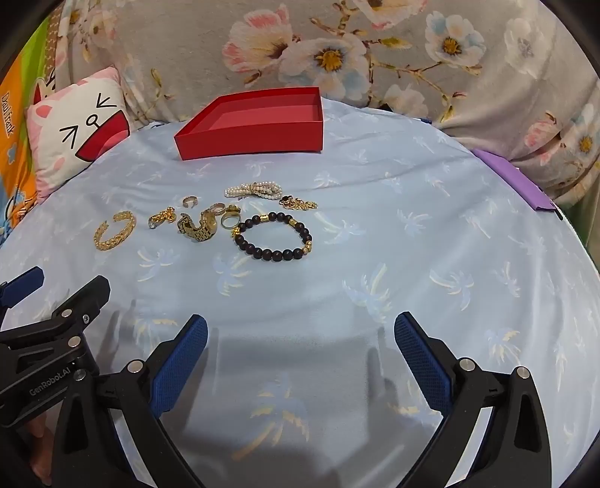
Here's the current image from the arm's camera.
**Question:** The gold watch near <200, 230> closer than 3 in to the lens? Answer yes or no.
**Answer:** no

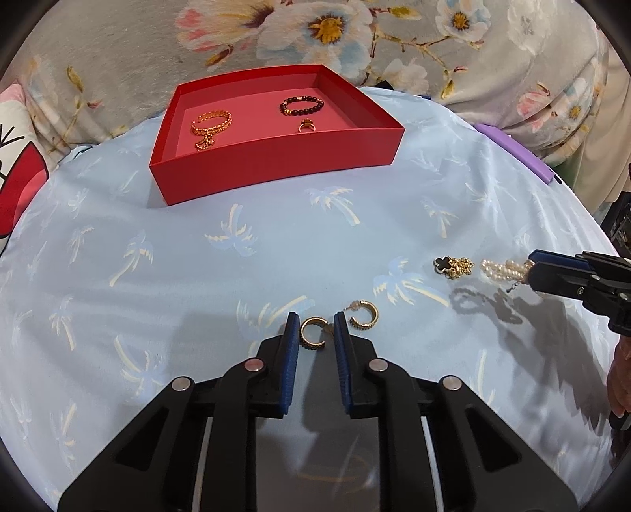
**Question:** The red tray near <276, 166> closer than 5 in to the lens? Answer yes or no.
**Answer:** no

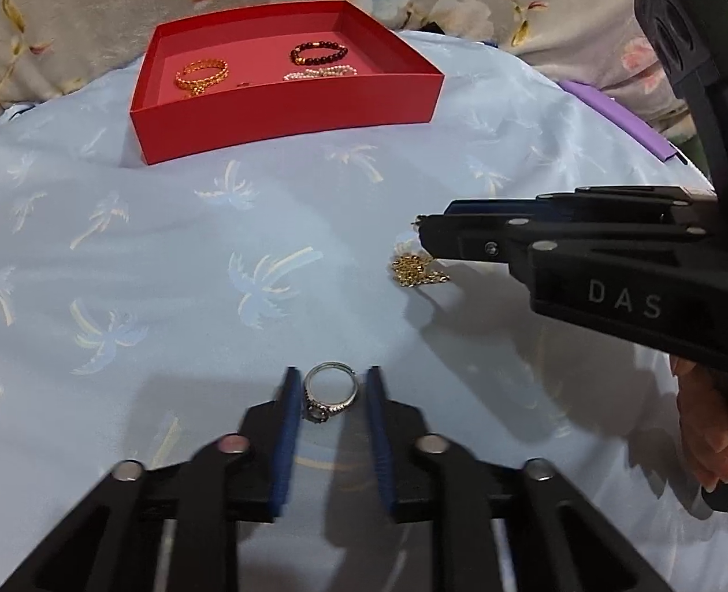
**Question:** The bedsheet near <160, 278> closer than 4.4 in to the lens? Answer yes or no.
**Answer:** no

